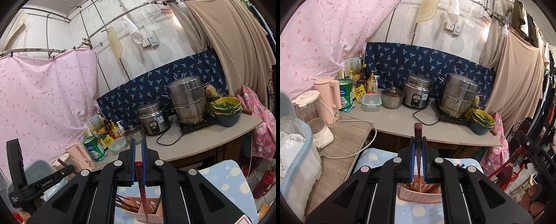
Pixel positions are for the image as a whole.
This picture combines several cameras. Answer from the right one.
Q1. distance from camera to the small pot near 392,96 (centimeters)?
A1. 76.2 centimeters

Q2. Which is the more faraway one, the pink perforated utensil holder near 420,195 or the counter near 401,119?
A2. The counter

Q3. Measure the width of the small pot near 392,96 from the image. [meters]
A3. 0.175 meters

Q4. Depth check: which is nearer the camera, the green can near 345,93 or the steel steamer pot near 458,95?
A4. The green can

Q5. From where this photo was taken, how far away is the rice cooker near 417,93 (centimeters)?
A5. 80.3 centimeters

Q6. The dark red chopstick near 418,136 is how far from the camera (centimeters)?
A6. 10.7 centimeters

